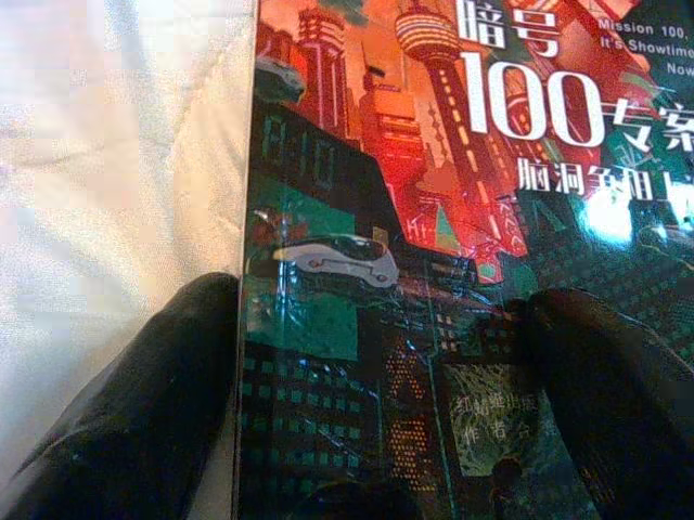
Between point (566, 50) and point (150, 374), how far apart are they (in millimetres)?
131

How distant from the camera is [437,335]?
9.2 centimetres

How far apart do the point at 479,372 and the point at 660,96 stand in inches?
3.75

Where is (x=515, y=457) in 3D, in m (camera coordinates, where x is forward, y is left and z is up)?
(0.088, -0.033, -0.039)

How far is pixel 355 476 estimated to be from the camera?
7.9cm

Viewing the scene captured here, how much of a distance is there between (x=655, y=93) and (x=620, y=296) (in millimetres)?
61

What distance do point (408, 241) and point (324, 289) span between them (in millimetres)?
22

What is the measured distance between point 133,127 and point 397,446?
3.89 inches

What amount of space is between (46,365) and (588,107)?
14.2cm

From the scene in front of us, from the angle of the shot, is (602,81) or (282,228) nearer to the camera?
(282,228)

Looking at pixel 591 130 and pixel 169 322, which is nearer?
pixel 169 322

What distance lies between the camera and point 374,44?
11.0 centimetres

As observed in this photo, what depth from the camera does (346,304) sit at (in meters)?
0.088

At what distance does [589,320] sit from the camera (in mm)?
79

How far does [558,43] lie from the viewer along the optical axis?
0.123 m

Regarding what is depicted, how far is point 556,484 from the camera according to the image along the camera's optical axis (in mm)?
88

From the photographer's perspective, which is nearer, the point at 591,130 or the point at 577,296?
the point at 577,296

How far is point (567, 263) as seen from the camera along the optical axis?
10.6 cm

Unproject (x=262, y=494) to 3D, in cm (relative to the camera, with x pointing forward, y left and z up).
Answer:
(7.4, 1.4, -3.9)

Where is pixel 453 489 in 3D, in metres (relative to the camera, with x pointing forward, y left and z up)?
(0.083, -0.020, -0.043)

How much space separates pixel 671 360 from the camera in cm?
6.6
